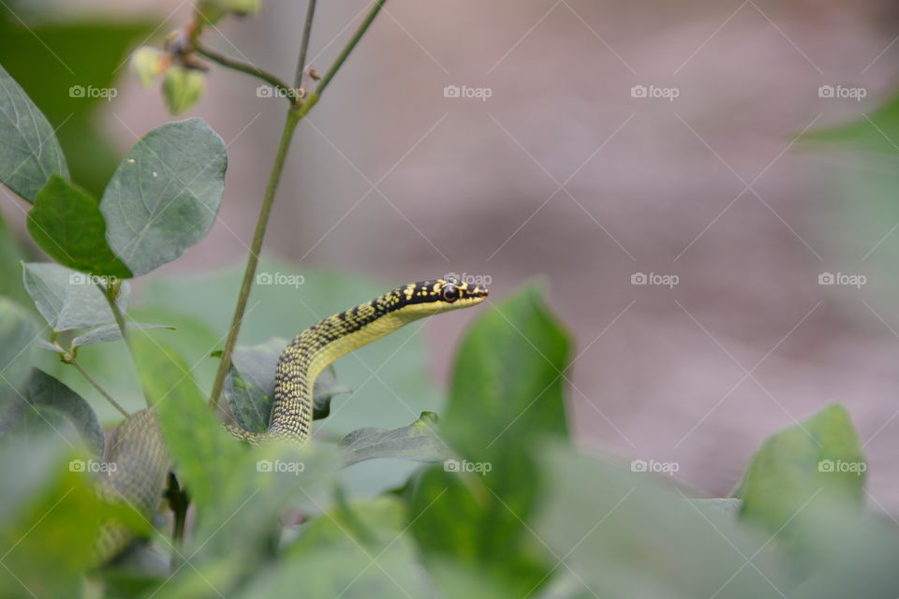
The real width of the oval green leaf at [164, 195] is roughly 3.3cm.
From where the picture was taken, the oval green leaf at [164, 195] is about 41.3cm away.
The longest measurement of the oval green leaf at [164, 195] is around 4.9cm.
